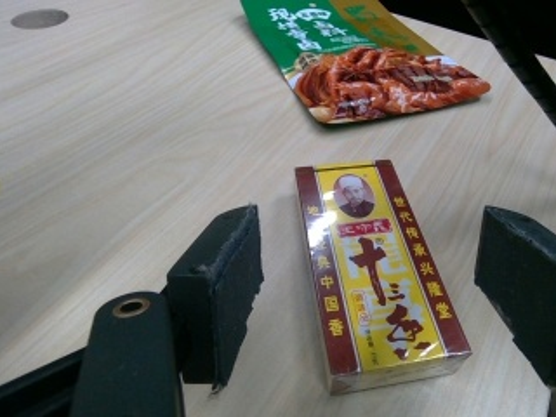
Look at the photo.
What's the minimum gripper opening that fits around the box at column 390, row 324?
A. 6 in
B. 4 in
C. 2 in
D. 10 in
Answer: C.
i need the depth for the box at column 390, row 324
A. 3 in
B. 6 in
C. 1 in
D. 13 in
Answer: B.
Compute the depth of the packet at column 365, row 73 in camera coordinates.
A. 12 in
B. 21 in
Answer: A.
